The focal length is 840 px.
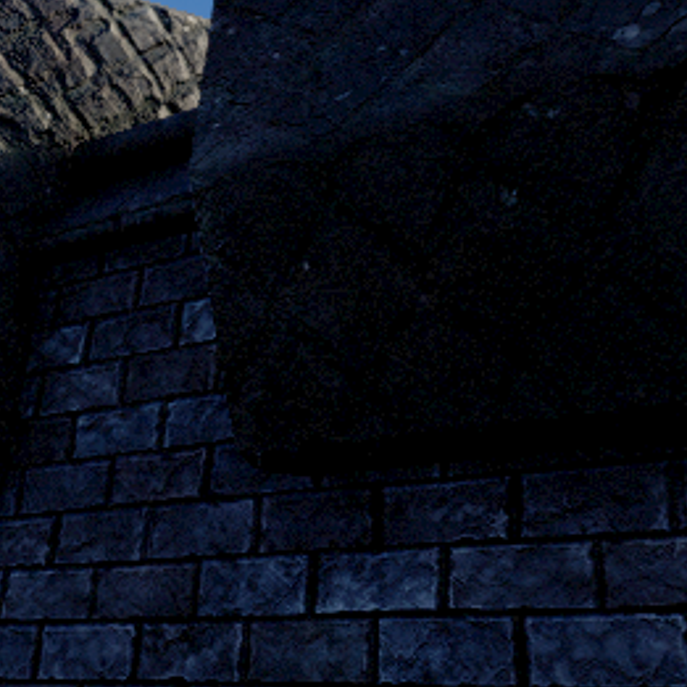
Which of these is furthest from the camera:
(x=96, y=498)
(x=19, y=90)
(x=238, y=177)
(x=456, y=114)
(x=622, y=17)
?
(x=19, y=90)

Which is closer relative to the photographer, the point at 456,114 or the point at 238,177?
the point at 456,114

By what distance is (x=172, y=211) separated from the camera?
273 centimetres

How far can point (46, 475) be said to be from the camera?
2.85m

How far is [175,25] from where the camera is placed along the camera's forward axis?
382 cm

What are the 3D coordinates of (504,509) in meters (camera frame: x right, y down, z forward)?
(0.38, 0.37, 1.92)

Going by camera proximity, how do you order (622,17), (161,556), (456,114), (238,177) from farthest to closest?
(161,556)
(238,177)
(456,114)
(622,17)

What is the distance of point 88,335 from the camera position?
293cm

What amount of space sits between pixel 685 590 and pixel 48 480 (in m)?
1.96

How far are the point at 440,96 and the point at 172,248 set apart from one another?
4.41ft

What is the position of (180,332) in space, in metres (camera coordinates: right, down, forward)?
(-0.46, -0.05, 2.69)

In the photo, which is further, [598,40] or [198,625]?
[198,625]

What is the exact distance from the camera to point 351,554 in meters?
2.13

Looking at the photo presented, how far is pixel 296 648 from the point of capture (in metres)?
2.16

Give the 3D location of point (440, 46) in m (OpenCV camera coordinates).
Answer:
(0.21, -0.63, 1.73)

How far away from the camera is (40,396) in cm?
298

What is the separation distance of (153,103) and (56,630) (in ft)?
6.77

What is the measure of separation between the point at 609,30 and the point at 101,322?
6.40 feet

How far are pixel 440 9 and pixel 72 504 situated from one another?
1823 mm

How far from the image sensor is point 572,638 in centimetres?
176

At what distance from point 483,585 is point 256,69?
1306mm

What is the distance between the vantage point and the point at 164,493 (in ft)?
8.35

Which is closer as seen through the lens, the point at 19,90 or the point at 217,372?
the point at 217,372
